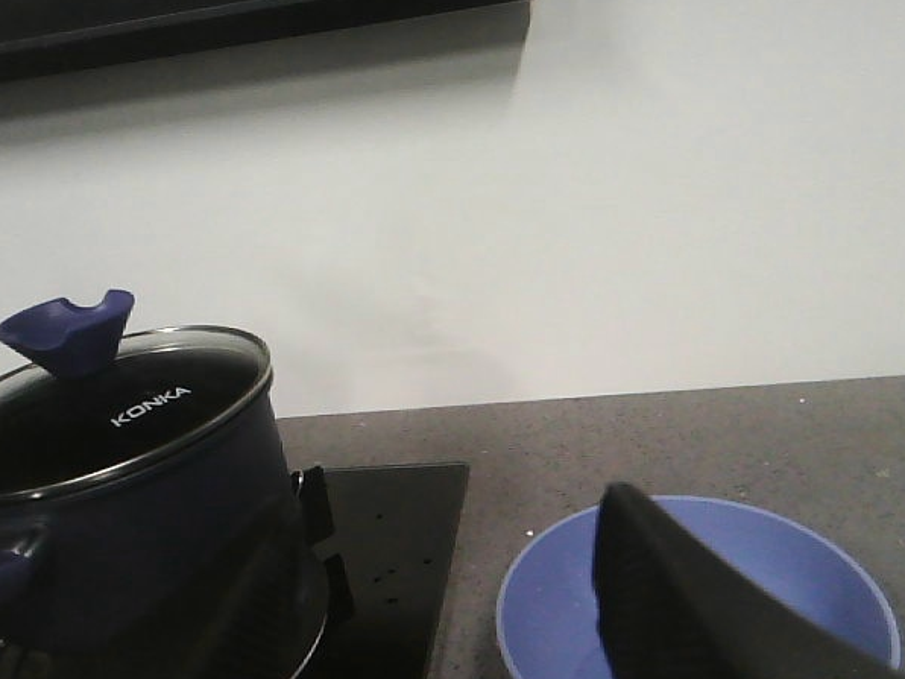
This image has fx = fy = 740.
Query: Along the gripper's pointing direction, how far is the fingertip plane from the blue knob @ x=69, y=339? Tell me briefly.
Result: 219 millimeters in the pointing direction.
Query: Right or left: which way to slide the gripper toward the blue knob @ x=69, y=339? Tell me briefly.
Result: Left, I think.
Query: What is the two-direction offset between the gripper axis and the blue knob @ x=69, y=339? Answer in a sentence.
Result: Move the gripper 170 millimeters to the left and 47 millimeters down.
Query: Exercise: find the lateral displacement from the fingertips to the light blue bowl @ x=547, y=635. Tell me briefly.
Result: Looks like 43 millimeters to the right.
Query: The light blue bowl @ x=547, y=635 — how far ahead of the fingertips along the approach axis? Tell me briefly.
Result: 166 millimeters ahead.
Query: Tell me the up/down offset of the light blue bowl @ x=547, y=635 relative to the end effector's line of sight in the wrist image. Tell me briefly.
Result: 169 millimeters down relative to the gripper axis.
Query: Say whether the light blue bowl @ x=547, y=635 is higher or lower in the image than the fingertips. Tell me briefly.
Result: In the image, the light blue bowl @ x=547, y=635 appears lower than the fingertips.
